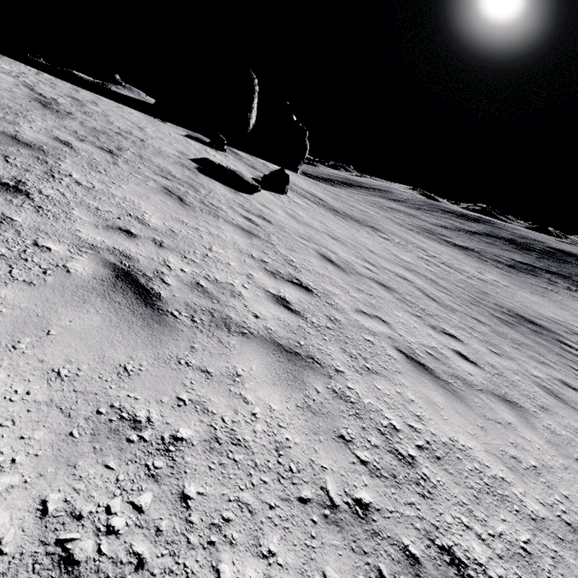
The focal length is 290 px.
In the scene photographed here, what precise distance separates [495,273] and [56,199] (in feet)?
97.3

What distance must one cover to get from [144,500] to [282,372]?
155 cm

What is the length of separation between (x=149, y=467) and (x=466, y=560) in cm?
223

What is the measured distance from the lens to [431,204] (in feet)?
221

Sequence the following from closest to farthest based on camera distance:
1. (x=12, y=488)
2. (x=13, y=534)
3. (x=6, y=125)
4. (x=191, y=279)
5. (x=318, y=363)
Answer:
(x=13, y=534)
(x=12, y=488)
(x=318, y=363)
(x=191, y=279)
(x=6, y=125)

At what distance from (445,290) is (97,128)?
45.9ft

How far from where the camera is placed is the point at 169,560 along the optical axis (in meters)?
1.32

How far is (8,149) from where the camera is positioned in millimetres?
4496

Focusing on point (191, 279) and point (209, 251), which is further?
point (209, 251)

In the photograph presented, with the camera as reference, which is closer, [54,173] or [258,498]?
[258,498]

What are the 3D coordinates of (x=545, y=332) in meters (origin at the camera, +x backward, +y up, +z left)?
(-12.91, -1.96, -11.47)

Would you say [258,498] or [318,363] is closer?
[258,498]

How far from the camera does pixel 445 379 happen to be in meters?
4.54

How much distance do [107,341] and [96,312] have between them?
1.18 ft

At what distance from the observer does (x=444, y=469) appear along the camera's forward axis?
271cm

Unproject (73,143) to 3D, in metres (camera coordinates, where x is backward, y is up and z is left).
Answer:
(-6.28, 3.17, 4.68)

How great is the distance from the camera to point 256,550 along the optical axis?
150 centimetres

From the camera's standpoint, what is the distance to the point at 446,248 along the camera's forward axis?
28.4 m

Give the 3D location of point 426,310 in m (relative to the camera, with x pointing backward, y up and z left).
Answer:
(-8.00, -0.59, -3.81)

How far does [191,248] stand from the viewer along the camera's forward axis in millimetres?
4379

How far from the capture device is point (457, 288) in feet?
47.3

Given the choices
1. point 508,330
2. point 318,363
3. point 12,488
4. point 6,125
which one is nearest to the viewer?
point 12,488

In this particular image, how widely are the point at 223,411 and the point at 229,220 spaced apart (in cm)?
530
